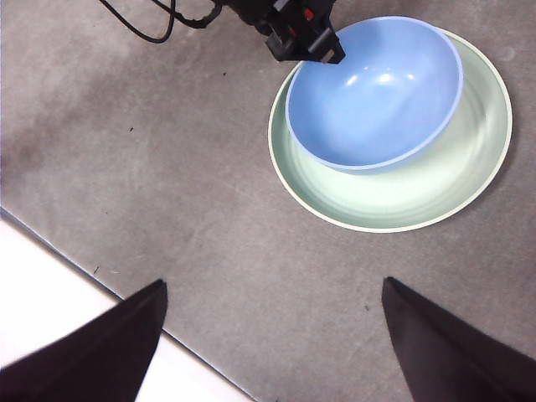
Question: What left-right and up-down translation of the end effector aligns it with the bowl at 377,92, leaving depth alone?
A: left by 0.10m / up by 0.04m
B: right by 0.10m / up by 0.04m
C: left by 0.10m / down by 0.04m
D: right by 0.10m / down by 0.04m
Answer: B

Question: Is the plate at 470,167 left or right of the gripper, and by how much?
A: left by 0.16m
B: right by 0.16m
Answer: B

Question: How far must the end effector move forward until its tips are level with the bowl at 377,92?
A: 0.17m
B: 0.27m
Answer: B

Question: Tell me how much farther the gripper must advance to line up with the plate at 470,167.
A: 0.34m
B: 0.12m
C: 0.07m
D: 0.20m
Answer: D

